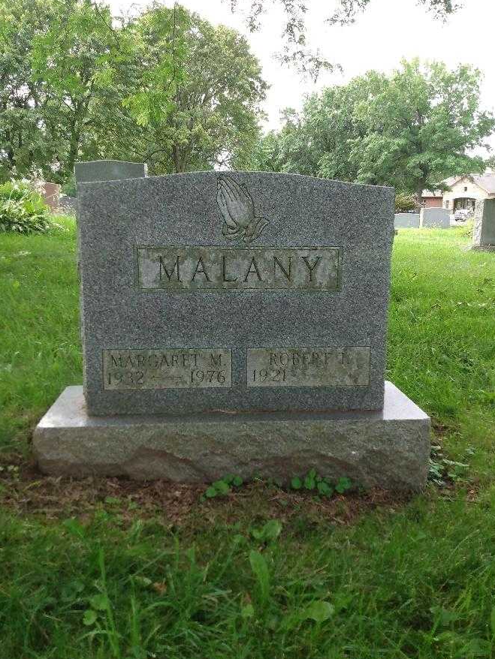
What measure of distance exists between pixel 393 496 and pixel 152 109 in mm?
4532

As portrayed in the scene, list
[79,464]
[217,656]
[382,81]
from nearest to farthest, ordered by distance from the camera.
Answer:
[217,656] → [79,464] → [382,81]

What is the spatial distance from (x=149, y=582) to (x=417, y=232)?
68.0 ft

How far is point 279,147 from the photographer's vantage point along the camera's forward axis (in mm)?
48810

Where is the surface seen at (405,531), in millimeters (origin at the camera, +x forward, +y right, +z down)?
(2284, 645, 824)

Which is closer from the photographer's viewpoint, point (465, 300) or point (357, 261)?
point (357, 261)

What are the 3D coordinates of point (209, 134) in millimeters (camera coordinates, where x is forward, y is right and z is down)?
(28939, -1924, -9987)

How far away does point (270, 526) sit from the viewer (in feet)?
7.32

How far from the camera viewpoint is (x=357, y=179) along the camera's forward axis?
145ft

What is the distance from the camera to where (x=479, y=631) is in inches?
70.0

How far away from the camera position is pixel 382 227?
269 centimetres

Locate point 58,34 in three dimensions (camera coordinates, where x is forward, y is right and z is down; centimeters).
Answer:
(543, -181, -283)

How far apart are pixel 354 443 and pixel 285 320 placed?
2.24ft

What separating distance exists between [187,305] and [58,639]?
1.47 meters

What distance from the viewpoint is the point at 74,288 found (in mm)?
5697

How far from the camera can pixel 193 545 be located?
211 centimetres

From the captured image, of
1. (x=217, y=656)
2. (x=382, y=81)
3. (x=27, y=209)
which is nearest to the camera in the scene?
(x=217, y=656)

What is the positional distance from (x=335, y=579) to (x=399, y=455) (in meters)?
0.86

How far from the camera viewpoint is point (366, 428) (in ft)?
8.81

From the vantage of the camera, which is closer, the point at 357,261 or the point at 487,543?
the point at 487,543

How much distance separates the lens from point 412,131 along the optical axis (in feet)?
135

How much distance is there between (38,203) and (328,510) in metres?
10.3

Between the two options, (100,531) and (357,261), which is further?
(357,261)
